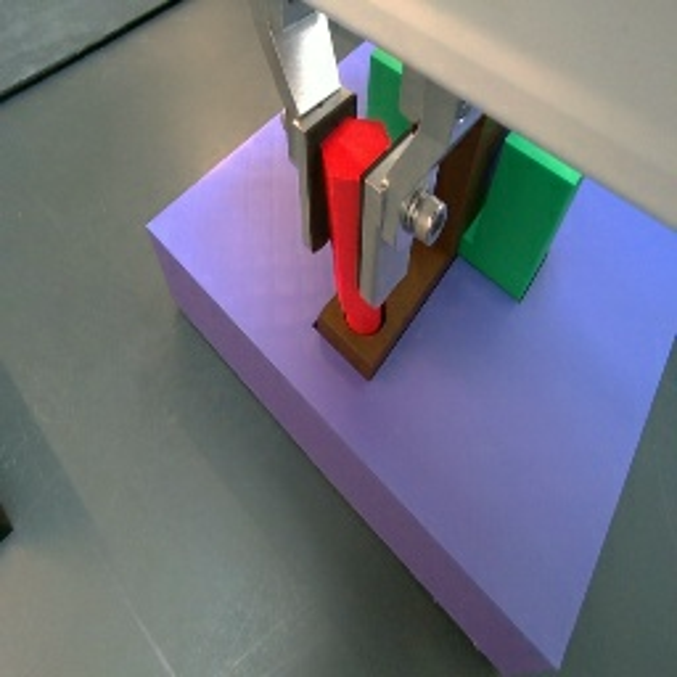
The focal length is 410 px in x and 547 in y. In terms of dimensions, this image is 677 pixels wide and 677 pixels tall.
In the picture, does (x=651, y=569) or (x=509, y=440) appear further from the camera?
(x=651, y=569)

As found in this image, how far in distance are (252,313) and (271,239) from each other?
3.6 centimetres

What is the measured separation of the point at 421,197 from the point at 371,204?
1.5 cm

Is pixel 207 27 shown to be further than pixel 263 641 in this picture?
Yes

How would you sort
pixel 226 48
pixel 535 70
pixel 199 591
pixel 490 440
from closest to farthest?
pixel 535 70
pixel 490 440
pixel 199 591
pixel 226 48

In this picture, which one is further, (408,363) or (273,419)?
(273,419)

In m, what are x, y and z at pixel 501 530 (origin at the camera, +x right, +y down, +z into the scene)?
(0.064, 0.055, 0.155)

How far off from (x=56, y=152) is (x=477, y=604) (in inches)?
14.39

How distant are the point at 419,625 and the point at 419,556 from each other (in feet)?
0.110

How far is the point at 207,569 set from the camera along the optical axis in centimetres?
19.7

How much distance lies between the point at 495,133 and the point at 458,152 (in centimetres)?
1.7

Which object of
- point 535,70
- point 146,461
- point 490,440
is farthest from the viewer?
point 146,461

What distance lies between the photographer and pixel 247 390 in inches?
9.35

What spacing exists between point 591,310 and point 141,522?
236 mm

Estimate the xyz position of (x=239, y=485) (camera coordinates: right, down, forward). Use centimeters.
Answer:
(-4.8, 5.8, 21.5)

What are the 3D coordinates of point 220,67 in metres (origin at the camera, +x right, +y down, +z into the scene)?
(-0.100, -0.184, 0.372)

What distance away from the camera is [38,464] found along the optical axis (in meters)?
0.216

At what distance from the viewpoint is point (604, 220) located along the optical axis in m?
0.226

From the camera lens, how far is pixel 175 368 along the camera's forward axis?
0.242 m

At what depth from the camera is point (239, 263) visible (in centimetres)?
20.7

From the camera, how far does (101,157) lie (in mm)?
318

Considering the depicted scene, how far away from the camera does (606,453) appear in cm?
16.9

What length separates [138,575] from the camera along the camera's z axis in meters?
0.195
